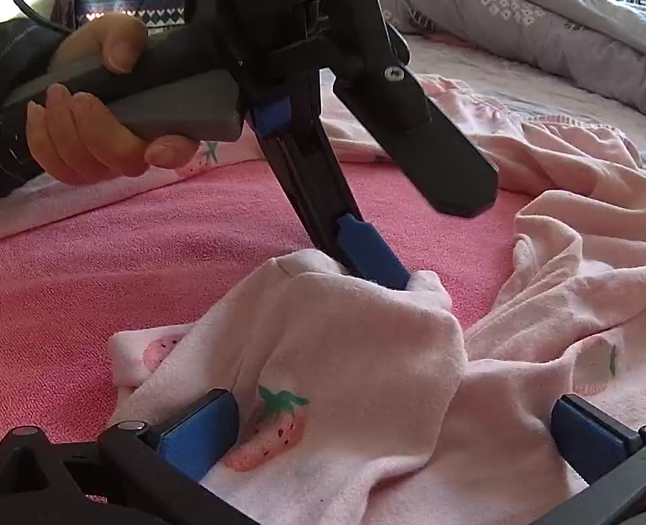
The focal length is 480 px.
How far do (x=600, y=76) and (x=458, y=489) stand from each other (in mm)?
865

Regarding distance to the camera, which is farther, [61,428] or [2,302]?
[2,302]

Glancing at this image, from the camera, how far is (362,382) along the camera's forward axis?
0.12m

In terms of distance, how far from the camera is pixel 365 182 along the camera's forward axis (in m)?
0.32

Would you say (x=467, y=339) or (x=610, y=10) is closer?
(x=467, y=339)

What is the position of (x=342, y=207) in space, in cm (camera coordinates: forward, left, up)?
(20.9, -0.8, 2.4)

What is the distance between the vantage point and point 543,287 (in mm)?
188

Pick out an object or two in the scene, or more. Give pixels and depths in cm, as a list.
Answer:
- grey quilt (583,8): 73.5 cm
- garment (354,342): 12.1 cm

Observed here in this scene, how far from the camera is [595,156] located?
0.40 meters

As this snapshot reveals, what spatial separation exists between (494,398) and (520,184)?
0.25m

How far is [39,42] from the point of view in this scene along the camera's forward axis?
207 mm

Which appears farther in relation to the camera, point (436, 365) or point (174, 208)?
point (174, 208)

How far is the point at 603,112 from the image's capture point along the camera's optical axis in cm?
63.6

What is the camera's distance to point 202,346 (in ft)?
0.45

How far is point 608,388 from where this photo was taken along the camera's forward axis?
0.16 m

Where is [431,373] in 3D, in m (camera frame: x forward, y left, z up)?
(0.119, -0.027, -0.028)

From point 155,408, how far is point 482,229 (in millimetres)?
217

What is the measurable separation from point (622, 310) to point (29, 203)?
0.32 m
